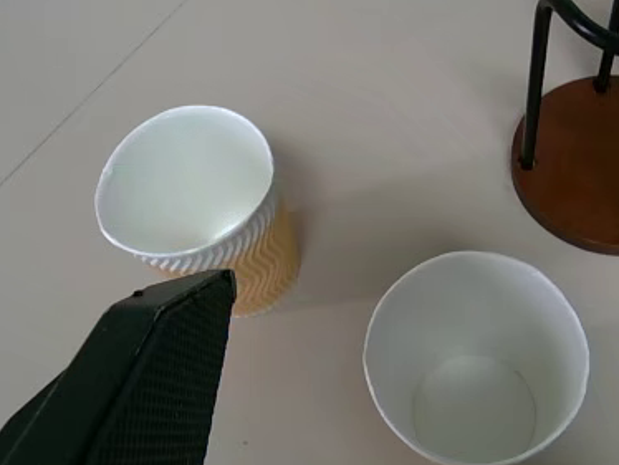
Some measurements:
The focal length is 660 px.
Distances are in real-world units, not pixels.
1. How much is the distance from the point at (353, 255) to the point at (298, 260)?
0.028 m
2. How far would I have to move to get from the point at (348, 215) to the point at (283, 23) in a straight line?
0.153 m
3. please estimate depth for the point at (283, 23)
0.427 m
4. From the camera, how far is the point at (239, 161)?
0.300 m
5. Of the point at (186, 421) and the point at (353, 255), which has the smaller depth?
the point at (186, 421)
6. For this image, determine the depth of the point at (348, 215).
0.348 m
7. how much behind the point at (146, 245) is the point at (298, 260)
0.053 m
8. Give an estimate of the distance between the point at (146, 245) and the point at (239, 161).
0.055 m
